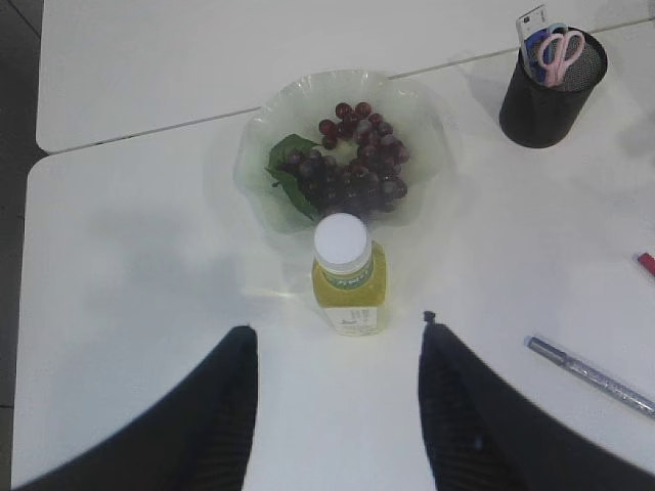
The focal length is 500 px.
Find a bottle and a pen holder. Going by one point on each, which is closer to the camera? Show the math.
Bottle: pixel (349, 271), depth ≈ 35.0 cm
Pen holder: pixel (537, 113), depth ≈ 52.4 cm
Compare the depths: 35.0 < 52.4
Answer: bottle
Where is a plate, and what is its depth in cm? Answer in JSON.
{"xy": [308, 101], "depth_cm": 59.6}
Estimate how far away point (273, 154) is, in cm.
55.2
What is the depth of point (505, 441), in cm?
7.3
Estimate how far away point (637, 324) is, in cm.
49.0
